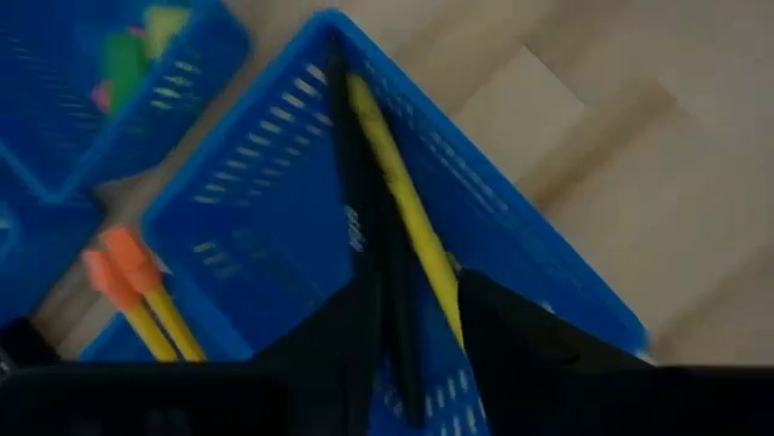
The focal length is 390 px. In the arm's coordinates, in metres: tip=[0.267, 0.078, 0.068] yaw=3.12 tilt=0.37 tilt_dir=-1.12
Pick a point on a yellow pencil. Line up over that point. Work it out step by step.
Yellow pencil: at (428, 247)
Where the gripper would land: (436, 265)
Gap right in the picture ≈ -0.004 m
Gap up in the picture ≈ 0.007 m
Picture right, in the arm's axes = (cos(yaw), sin(yaw)) = (cos(3.12), sin(3.12)) = (-1.000, 0.022)
Picture up, in the arm's axes = (-sin(yaw), cos(yaw)) = (-0.022, -1.000)
Move = gap right × picture right + gap up × picture up = -0.004 × (-1.000, 0.022) + 0.007 × (-0.022, -1.000) = (0.004, -0.007) m
Target = tip + move = (0.267, 0.078) + (0.004, -0.007) = (0.271, 0.071) m
Length of the move = √(0.004² + (-0.007)²) = 0.008 m
Lined up before moving (within 0.02 m)? 0.008 < 0.02, so yes
